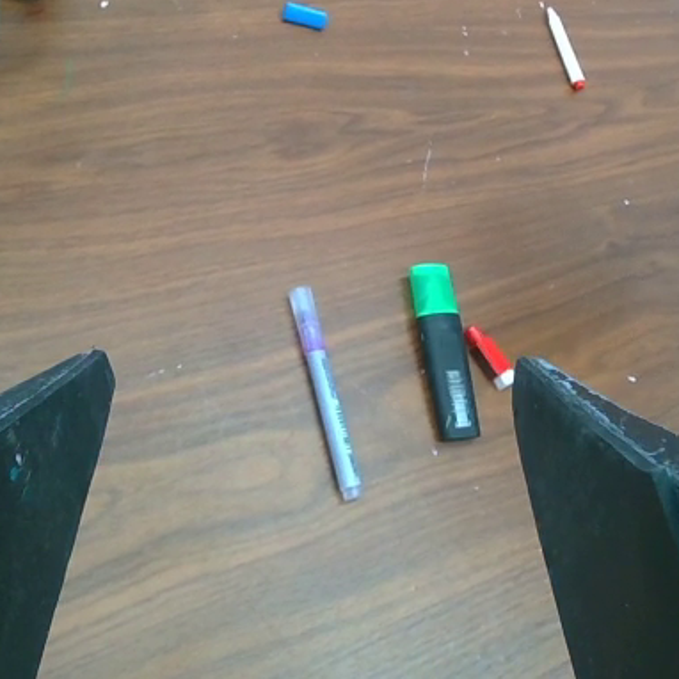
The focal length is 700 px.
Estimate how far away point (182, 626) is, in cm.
31.8
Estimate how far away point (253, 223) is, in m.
0.42
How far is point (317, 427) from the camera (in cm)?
37.6
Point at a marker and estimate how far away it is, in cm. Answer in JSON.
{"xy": [441, 374], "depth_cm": 39.6}
